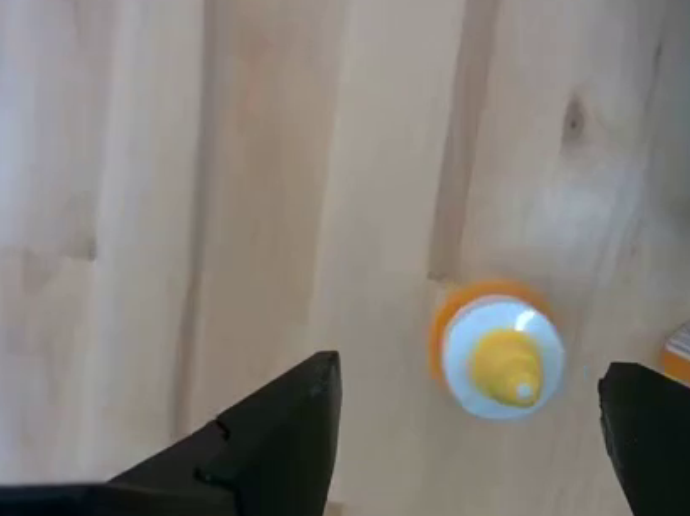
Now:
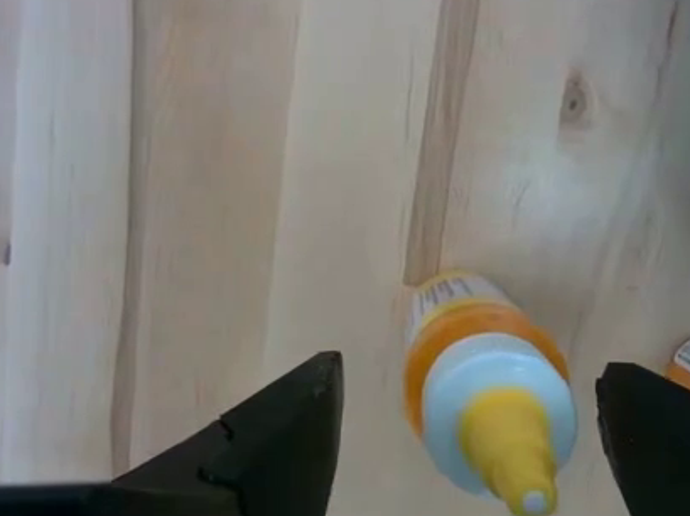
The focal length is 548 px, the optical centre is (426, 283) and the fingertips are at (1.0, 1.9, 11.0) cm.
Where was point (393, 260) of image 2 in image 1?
[419, 258]
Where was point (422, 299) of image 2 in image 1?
[444, 291]
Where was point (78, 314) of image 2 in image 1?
[149, 304]
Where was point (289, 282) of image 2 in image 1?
[330, 278]
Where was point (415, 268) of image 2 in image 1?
[438, 265]
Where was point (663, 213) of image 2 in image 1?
[654, 216]
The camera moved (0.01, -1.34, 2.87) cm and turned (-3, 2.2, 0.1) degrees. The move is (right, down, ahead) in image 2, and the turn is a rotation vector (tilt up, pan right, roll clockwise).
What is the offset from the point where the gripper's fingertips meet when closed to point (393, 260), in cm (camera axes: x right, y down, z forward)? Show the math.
In image 1: (419, 258)
Lens distortion: small
Corrected for the turn = (419, 258) rotated by (3, -2.2, -0.1) degrees = (398, 229)
Parallax in y = 229 - 260 = -31 px
Pixels from centre = 229 - 283 = -54 px
Depth = (focal length * move down - pixels from centre * move ahead) / parallax = (548 * (-1.34) - (-54) * 2.87) / (-31) = (-734.32 - (-154.98)) / (-31) = -579.34 / (-31) = 18.7 cm
Right of the camera = (x - centre x) * depth / focal length = (393 - 426) * 18.7 / 548 = -1.1 cm
Down from the camera = (y - centre y) * depth / focal length = (260 - 283) * 18.7 / 548 = -0.8 cm
From the fingertips = (right, down, depth) - fingertips = (-1.1, -0.8, 18.7) - (1.0, 1.9, 11.0) = (-2.1, -2.7, 7.7) cm
Is that point where the fingertips would close? no
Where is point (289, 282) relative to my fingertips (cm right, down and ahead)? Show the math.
In image 1: (330, 278)
Lens distortion: small
Corrected for the turn = (330, 278) rotated by (3, -2.2, -0.1) degrees = (308, 249)
Parallax in y = 249 - 282 = -33 px
Pixels from centre = 249 - 283 = -34 px
Depth = (focal length * move down - pixels from centre * move ahead) / parallax = (548 * (-1.34) - (-34) * 2.87) / (-33) = (-734.32 - (-97.58)) / (-33) = -636.74 / (-33) = 19.3 cm
Right of the camera = (x - centre x) * depth / focal length = (289 - 426) * 19.3 / 548 = -4.8 cm
Down from the camera = (y - centre y) * depth / focal length = (282 - 283) * 19.3 / 548 = 0.0 cm
From the fingertips = (right, down, depth) - fingertips = (-4.8, 0.0, 19.3) - (1.0, 1.9, 11.0) = (-5.8, -1.9, 8.3) cm
Is that point where the fingertips would close? no
